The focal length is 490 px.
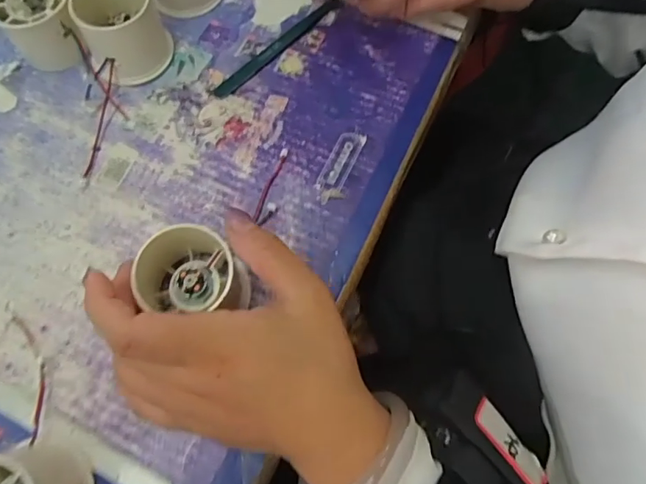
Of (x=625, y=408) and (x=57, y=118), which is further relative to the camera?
(x=57, y=118)

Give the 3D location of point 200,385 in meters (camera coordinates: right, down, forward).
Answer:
(-0.056, 0.065, 0.221)

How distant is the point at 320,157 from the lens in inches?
12.44

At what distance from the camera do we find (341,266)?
295 millimetres

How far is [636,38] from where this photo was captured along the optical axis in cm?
33.7

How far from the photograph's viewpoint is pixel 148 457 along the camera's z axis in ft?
0.849

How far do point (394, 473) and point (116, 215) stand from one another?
214mm

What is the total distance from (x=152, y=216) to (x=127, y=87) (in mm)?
98

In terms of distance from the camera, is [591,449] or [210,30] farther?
[210,30]

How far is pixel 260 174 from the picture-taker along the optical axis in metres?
0.309

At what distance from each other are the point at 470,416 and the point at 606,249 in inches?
3.98

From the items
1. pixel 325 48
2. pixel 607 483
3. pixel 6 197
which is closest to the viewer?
pixel 607 483

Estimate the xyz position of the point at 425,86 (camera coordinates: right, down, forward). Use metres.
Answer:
(0.069, -0.107, 0.335)

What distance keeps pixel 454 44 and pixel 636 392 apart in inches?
9.61

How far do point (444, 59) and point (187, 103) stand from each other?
0.180 metres

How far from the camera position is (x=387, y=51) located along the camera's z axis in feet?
1.124

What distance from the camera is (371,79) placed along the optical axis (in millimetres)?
336

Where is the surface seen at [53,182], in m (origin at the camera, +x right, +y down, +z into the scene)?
(-0.176, -0.039, 0.304)

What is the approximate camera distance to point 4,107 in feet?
1.033

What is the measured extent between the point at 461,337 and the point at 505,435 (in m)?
0.055

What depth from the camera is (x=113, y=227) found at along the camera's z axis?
0.972ft

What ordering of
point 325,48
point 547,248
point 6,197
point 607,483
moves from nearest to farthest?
1. point 607,483
2. point 547,248
3. point 6,197
4. point 325,48

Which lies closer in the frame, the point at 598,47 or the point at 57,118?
the point at 57,118
